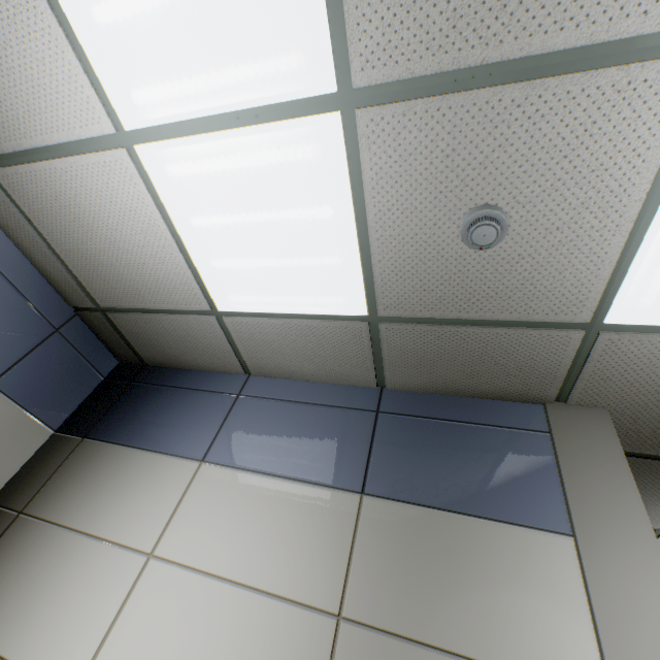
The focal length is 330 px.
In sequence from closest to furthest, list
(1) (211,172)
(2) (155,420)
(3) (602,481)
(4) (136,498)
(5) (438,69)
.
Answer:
1. (5) (438,69)
2. (1) (211,172)
3. (3) (602,481)
4. (4) (136,498)
5. (2) (155,420)

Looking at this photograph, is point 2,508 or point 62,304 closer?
point 2,508

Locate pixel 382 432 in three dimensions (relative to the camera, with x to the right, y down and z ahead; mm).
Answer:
(307, 606, 1948)

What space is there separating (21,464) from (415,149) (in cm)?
305

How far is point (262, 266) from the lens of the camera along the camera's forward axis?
173 cm

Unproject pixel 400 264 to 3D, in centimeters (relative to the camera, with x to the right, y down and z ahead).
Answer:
(32, -30, 151)

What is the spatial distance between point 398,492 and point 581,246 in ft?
4.48

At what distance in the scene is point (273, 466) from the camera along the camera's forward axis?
1.91m

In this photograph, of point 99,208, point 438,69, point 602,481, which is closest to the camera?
point 438,69

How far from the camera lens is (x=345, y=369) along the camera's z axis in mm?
2143

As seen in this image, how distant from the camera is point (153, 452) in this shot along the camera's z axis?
84.0 inches

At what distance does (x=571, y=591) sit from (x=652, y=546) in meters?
0.39

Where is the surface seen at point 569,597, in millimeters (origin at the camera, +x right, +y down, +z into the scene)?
(935, 1044, 1287)

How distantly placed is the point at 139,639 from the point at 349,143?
2.24m

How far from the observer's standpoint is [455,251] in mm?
1402

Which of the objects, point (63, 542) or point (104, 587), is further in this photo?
point (63, 542)

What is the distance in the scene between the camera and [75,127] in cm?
147

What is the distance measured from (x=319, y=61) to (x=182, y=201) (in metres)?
0.89

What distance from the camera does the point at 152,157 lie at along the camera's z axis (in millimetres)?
1469

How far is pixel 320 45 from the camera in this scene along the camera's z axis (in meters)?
1.05

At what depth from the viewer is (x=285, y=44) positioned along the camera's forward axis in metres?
1.07

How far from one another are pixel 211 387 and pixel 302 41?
2.11m

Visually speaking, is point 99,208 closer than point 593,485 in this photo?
No
